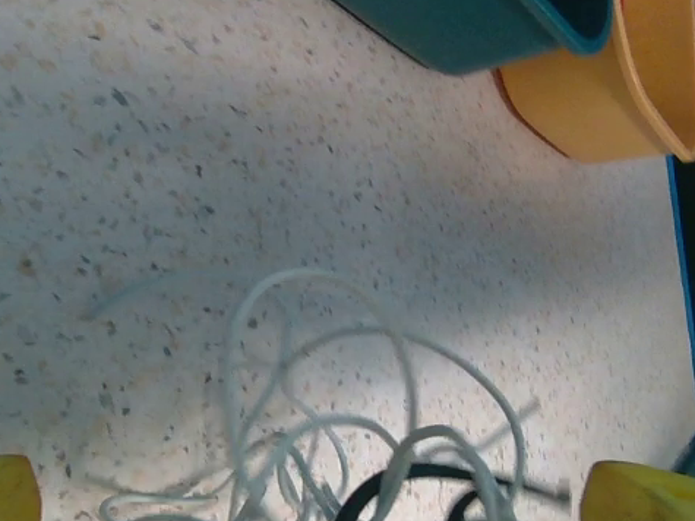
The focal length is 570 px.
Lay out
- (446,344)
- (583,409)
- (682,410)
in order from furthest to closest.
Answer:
(682,410) > (583,409) > (446,344)

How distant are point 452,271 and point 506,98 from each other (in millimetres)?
120

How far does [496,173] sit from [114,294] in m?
0.222

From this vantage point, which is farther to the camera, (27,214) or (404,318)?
(404,318)

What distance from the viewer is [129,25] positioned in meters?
0.152

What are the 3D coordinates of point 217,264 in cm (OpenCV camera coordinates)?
(-3.8, 0.1, 16.5)

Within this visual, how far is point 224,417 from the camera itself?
161mm

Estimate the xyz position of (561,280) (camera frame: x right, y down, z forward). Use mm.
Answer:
(129, 12, 357)

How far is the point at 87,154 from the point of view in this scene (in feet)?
0.455

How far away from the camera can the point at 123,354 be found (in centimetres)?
14.0

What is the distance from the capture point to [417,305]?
0.786ft

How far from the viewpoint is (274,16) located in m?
0.195

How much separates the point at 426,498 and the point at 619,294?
0.276m

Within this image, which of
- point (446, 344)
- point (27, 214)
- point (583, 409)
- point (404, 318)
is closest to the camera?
point (27, 214)

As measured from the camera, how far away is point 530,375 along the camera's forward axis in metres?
0.311

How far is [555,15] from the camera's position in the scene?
20.4cm

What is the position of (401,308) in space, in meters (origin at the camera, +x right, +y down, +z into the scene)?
(0.021, 0.019, 0.231)

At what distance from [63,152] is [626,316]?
424 mm

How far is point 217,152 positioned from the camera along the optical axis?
6.70 inches

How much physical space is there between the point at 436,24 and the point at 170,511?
0.187 meters

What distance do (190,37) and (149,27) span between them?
14 mm

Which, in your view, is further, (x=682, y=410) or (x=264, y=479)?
(x=682, y=410)

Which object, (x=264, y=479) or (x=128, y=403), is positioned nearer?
(x=128, y=403)
